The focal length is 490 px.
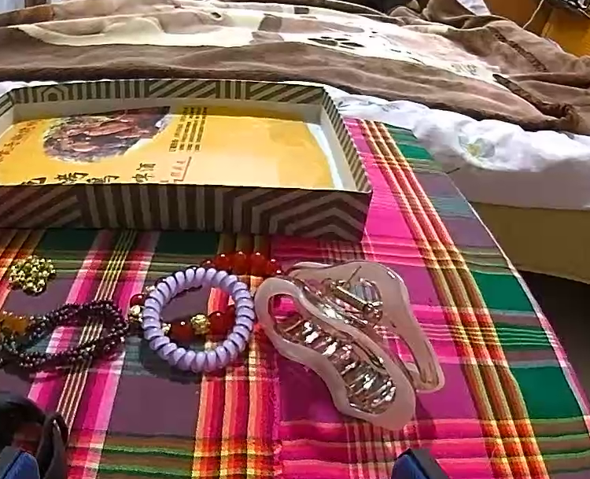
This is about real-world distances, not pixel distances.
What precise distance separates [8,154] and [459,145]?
626 millimetres

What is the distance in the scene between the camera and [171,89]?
1.527ft

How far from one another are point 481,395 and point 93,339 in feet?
0.63

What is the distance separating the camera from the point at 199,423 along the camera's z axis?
0.599 ft

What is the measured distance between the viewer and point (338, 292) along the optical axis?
20.2cm

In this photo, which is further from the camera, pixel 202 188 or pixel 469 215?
pixel 469 215

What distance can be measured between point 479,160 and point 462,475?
639mm

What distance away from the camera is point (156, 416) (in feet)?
0.60

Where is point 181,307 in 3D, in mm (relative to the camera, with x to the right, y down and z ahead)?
(-57, 34, 239)

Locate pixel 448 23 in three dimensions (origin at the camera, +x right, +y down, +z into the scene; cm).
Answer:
(66.6, -91.8, 183.4)

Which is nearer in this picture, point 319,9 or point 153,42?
point 153,42

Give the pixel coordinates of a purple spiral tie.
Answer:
(200,328)

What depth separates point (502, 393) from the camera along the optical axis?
0.714ft

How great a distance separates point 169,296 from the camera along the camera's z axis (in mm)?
221

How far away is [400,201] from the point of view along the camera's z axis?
36.6cm

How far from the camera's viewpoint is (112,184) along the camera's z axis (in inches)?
10.54

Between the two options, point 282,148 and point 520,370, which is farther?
point 282,148

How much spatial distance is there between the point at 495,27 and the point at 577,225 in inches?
42.70
